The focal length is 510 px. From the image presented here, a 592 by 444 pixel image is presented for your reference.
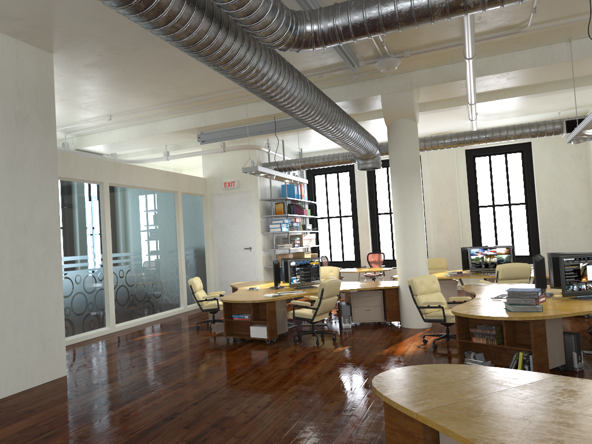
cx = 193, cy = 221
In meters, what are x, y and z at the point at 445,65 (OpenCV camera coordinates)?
(4.20, -2.61, 8.55)

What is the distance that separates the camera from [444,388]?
10.1 feet

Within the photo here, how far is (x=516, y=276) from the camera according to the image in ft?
30.8

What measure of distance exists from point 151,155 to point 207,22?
10675 millimetres

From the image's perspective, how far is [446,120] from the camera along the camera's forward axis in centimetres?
1288

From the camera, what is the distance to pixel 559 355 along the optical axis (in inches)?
231

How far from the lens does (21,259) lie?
6.42 m

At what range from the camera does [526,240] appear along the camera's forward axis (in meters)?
20.5

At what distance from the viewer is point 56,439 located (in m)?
4.62

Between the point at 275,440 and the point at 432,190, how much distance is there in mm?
12378

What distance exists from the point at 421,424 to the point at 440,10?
3.09 meters

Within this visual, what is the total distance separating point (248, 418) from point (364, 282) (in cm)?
610

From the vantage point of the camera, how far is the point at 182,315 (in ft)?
39.9

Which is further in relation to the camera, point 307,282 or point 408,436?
point 307,282

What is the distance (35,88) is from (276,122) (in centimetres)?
527

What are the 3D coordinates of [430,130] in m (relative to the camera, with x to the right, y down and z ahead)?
(6.49, -2.51, 14.02)

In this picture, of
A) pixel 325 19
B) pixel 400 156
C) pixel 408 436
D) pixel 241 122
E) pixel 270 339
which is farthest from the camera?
pixel 241 122

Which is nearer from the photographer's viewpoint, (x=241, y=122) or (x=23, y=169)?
(x=23, y=169)

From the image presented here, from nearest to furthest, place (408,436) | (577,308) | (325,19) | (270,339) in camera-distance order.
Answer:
(408,436), (325,19), (577,308), (270,339)

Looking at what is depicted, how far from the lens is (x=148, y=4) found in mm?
3542

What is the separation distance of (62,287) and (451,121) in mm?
10867

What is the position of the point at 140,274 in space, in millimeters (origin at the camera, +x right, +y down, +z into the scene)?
(-1176, 1165, 11420)

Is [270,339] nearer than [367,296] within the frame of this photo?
Yes
